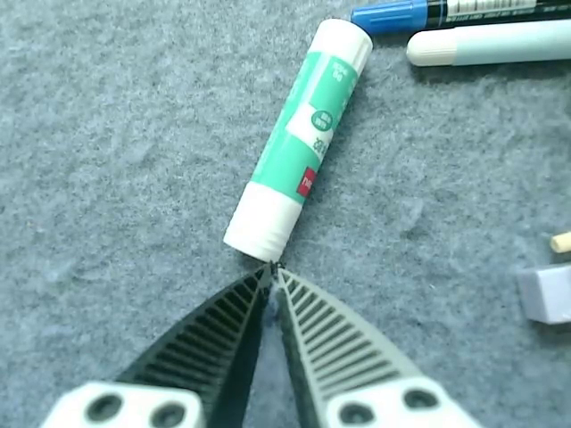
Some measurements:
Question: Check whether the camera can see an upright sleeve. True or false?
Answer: False

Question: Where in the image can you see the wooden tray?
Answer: I don't see any wooden tray in this image.

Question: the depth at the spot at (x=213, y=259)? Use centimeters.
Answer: 14.4cm

